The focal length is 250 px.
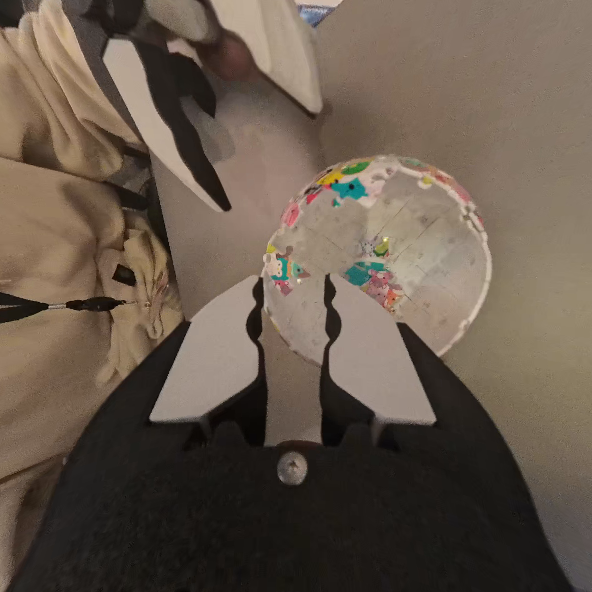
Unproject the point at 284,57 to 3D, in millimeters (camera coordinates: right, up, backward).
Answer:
(-4, 86, -89)

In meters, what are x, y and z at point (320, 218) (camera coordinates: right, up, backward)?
(0.012, 0.038, -0.122)

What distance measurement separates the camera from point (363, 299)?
10.6 cm

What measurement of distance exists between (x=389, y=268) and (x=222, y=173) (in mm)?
247

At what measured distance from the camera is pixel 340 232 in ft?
0.414

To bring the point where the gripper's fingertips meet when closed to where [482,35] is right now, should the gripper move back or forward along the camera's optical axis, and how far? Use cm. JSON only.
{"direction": "forward", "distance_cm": 2.7}

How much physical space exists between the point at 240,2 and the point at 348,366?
0.128 metres

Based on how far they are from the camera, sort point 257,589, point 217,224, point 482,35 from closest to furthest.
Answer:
1. point 257,589
2. point 482,35
3. point 217,224

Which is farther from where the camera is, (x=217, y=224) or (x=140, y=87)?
(x=217, y=224)

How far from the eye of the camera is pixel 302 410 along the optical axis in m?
0.279

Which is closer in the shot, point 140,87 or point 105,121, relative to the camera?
point 140,87

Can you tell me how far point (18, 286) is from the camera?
326mm

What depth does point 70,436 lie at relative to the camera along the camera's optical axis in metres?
0.386

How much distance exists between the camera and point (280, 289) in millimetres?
145

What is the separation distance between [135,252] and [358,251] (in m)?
0.434

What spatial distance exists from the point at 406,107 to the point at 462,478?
24.2cm

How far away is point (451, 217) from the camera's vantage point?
112mm

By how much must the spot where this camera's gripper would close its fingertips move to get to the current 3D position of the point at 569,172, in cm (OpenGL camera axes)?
(17.4, 6.9, -1.4)

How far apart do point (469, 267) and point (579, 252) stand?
0.111 m

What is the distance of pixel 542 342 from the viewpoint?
17.3 cm

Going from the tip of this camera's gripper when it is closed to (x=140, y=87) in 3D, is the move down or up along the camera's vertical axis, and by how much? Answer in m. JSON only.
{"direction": "up", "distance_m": 0.092}

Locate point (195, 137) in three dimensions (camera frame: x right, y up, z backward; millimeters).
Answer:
(-54, 85, -134)

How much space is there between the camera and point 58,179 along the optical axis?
0.346 meters

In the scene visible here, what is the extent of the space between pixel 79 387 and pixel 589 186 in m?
0.606

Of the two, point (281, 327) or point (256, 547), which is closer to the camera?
point (256, 547)

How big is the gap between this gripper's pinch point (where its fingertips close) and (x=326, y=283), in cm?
2.8

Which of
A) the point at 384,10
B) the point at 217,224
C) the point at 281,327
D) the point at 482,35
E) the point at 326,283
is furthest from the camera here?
the point at 217,224
